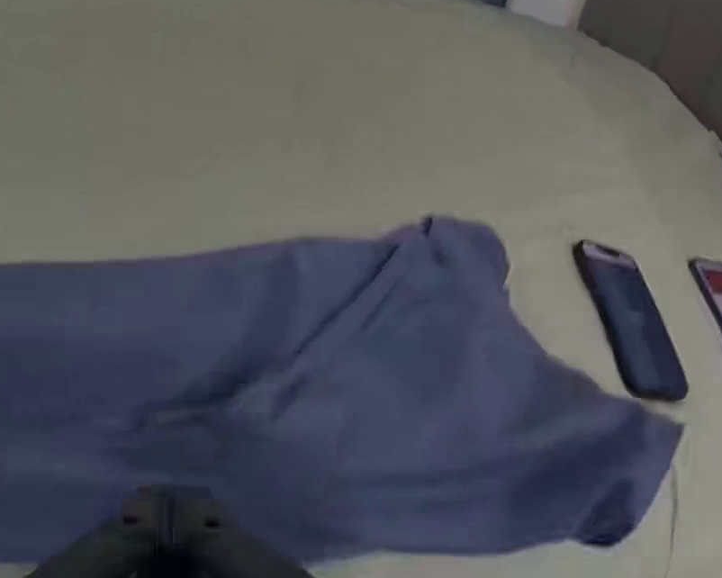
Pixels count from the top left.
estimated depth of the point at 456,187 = 42.9 cm
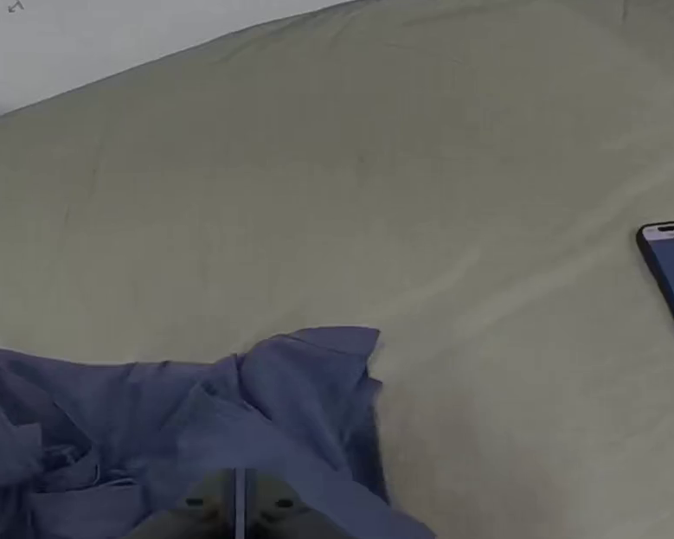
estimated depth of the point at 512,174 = 46.9 cm
